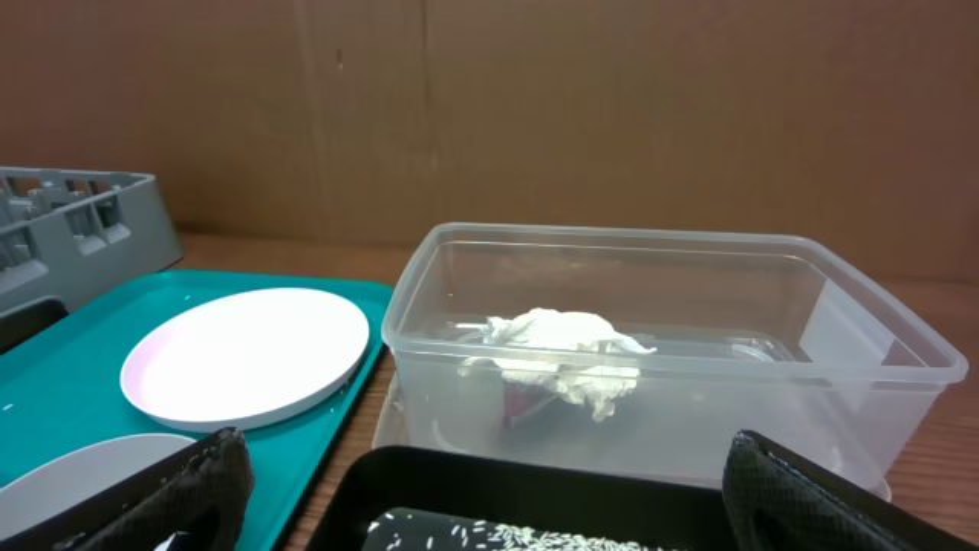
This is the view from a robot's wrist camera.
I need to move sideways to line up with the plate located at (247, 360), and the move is 20.0 centimeters left.
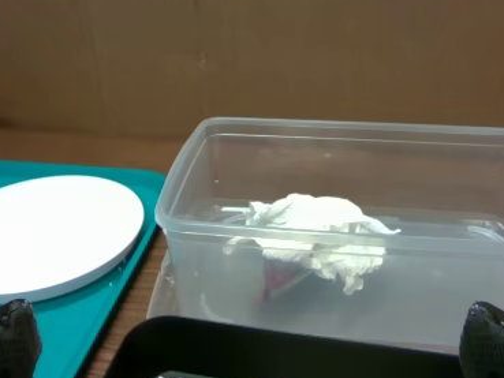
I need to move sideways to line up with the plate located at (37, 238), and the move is 19.9 centimeters left.
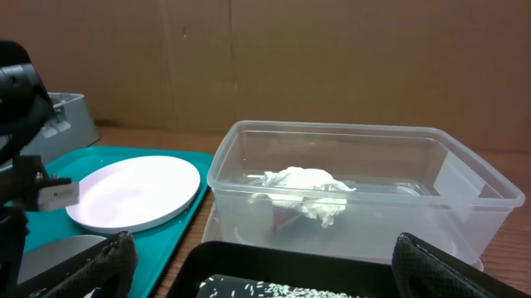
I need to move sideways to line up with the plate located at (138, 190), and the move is 19.8 centimeters left.
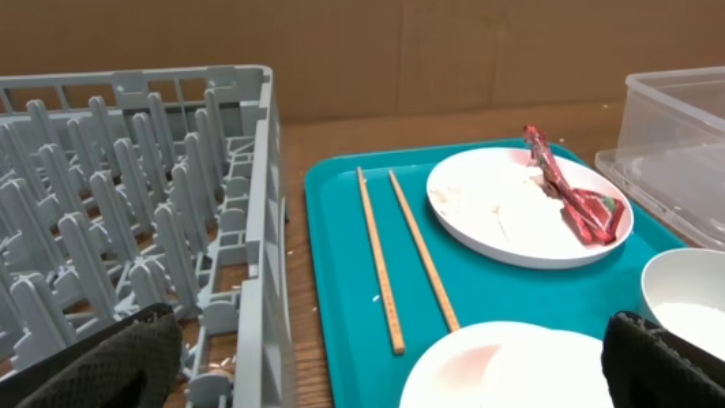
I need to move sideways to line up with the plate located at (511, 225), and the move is 10.5 centimeters right.
